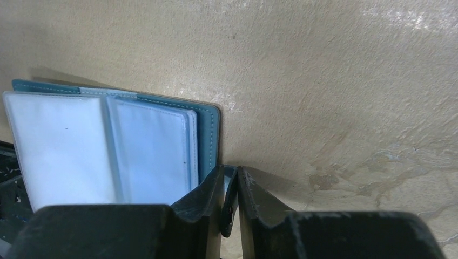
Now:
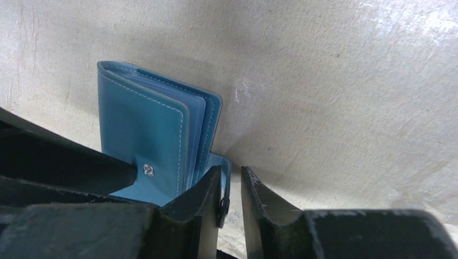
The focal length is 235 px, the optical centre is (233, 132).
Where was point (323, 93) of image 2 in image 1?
[229, 73]
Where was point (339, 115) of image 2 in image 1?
[246, 94]
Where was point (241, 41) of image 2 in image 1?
[153, 31]
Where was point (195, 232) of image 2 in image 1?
on the gripper
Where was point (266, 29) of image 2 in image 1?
[171, 18]
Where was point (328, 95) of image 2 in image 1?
[233, 76]
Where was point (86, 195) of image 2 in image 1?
moved
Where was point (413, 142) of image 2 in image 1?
[314, 115]
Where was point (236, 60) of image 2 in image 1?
[153, 49]
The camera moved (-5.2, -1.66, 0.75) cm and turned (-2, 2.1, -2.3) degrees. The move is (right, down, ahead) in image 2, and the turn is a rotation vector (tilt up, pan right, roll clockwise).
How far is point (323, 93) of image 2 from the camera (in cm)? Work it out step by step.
In image 1: (229, 73)
Lens distortion: small
Corrected for the turn = (229, 73) rotated by (2, -2.1, 2.3) degrees = (223, 64)
Parallax in x = 223 - 323 = -100 px
Pixels from centre = 223 - 233 = -10 px
Depth = (focal length * move right - pixels from centre * move ahead) / parallax = (235 * (-5.2) - (-10) * 0.75) / (-100) = (-1222 - (-7.5)) / (-100) = -1214.5 / (-100) = 12.1 cm
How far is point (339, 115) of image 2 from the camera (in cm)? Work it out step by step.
In image 1: (246, 94)
Lens distortion: small
Corrected for the turn = (246, 94) rotated by (2, -2.1, 2.3) degrees = (239, 86)
Parallax in x = 239 - 339 = -100 px
Pixels from centre = 239 - 233 = 6 px
Depth = (focal length * move right - pixels from centre * move ahead) / parallax = (235 * (-5.2) - 6 * 0.75) / (-100) = (-1222 - 4.5) / (-100) = -1226.5 / (-100) = 12.3 cm
